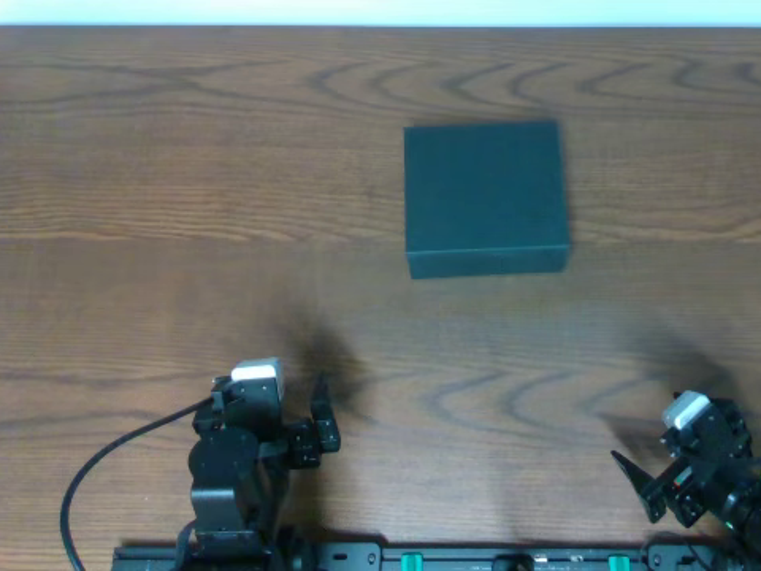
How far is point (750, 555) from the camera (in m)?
0.684
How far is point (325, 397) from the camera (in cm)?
74.5
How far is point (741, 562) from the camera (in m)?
0.694
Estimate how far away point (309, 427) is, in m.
0.714
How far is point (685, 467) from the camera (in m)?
0.706
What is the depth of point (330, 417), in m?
0.742
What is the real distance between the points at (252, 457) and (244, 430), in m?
0.032
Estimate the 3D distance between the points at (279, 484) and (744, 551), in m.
0.445
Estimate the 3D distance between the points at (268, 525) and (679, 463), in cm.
39.1
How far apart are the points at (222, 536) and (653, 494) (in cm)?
39.6
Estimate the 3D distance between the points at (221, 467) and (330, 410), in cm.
15.7
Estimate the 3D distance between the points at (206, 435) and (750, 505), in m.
0.494
